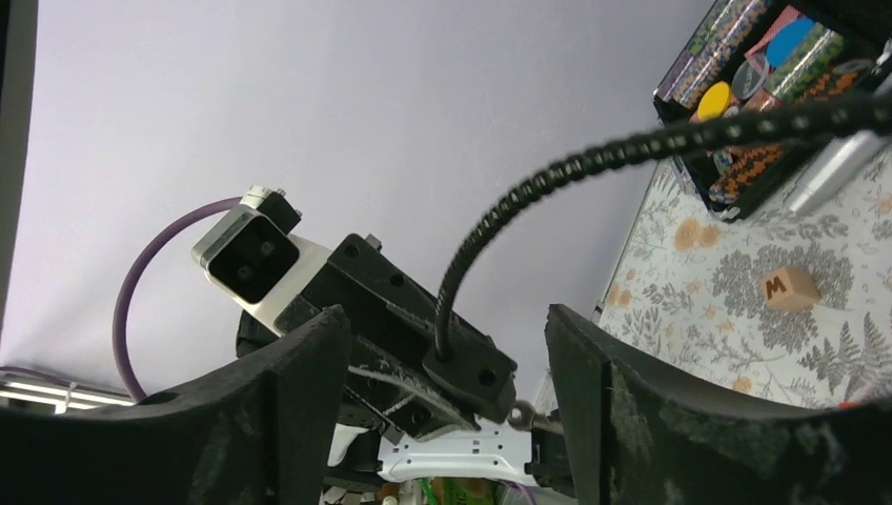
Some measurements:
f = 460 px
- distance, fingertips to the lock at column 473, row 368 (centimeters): 3.8
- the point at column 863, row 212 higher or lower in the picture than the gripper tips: higher
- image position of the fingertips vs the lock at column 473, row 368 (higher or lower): higher
